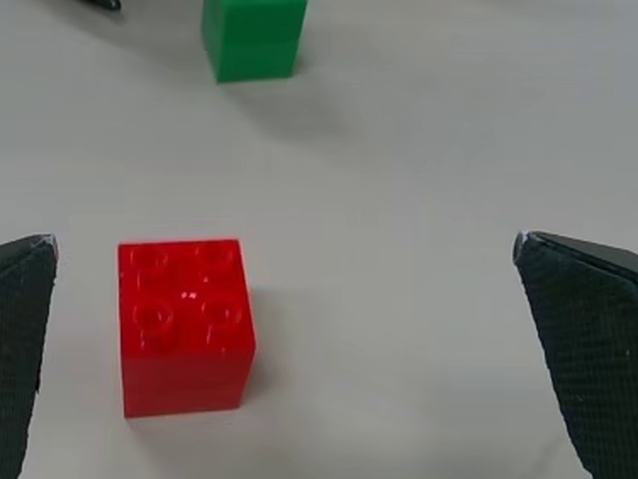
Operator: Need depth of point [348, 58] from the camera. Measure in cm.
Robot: 27.5cm
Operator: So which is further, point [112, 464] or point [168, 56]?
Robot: point [168, 56]
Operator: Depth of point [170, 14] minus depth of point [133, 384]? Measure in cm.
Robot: 11.3cm
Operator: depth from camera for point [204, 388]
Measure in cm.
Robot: 16.4cm
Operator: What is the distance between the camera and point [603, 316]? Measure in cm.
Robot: 8.7cm
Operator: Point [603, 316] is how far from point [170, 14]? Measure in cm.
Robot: 22.9cm
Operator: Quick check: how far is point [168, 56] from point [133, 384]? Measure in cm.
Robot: 14.5cm
